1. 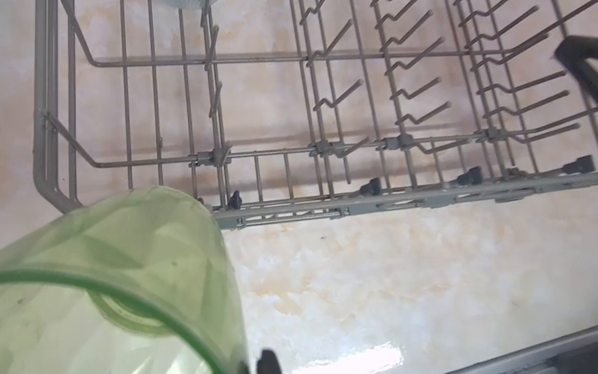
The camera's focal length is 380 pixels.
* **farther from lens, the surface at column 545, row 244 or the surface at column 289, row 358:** the surface at column 545, row 244
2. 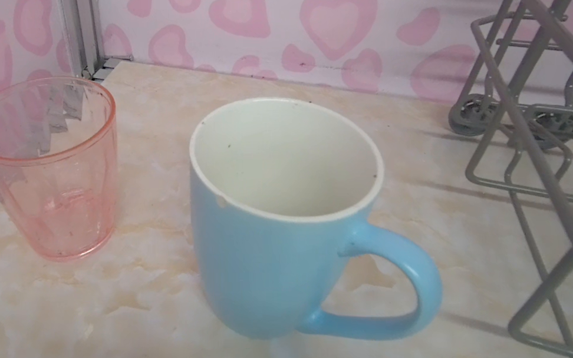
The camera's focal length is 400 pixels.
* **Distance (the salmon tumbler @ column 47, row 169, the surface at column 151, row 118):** 0.197 m
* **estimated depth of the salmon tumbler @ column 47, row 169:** 0.174 m
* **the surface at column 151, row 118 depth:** 0.364 m
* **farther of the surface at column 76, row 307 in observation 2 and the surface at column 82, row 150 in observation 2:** the surface at column 76, row 307 in observation 2
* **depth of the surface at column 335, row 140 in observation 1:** 0.407 m
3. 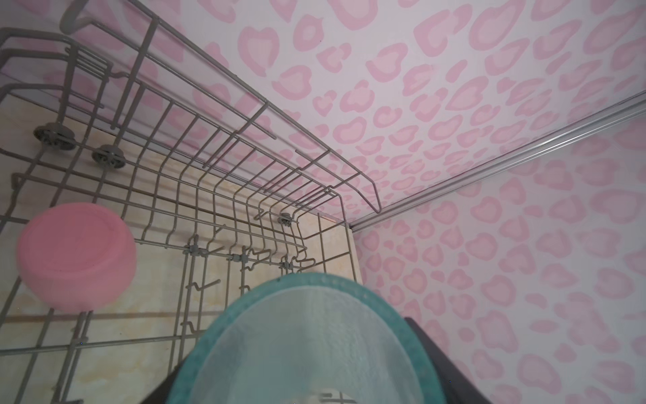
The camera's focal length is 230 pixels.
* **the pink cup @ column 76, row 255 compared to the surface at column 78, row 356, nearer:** the pink cup @ column 76, row 255
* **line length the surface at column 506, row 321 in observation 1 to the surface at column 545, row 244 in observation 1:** 0.098 m
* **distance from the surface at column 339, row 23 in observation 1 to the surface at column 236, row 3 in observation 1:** 0.121 m
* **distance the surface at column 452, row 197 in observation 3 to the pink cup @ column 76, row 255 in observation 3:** 0.819 m
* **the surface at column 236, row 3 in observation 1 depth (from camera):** 0.397 m
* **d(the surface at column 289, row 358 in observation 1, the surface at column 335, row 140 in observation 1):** 0.204 m
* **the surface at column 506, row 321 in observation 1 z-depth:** 0.438 m
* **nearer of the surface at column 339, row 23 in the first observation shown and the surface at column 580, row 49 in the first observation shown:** the surface at column 580, row 49 in the first observation shown
